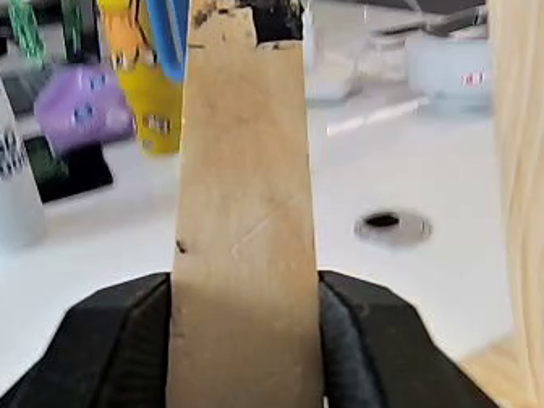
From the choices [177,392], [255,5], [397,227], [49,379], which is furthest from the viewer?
[397,227]

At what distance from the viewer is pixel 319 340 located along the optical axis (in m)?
0.086

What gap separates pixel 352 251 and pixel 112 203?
0.260 metres

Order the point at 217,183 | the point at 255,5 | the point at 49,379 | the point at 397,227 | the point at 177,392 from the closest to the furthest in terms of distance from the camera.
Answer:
1. the point at 49,379
2. the point at 177,392
3. the point at 217,183
4. the point at 255,5
5. the point at 397,227

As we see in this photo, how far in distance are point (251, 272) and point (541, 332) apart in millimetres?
143

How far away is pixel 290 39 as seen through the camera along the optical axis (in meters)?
0.124

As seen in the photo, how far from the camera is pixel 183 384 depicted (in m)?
0.081

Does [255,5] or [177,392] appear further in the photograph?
[255,5]

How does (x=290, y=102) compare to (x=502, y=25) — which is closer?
(x=290, y=102)

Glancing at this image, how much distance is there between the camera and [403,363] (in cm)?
6.4

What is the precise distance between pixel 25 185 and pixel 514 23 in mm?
412

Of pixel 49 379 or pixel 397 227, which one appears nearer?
pixel 49 379

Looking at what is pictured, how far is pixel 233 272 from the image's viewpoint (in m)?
0.092

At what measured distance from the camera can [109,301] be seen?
76mm

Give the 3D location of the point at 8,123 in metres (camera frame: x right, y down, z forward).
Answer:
(-0.226, -0.069, 0.416)

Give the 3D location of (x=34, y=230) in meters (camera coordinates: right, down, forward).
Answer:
(-0.223, 0.025, 0.445)

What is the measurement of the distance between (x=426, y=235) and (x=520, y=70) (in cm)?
25.3

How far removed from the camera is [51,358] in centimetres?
6.2

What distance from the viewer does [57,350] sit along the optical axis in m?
0.064

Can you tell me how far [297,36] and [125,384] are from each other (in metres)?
0.093

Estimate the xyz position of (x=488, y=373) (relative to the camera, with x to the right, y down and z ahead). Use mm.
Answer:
(101, 80, 231)

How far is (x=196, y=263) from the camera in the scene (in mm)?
93
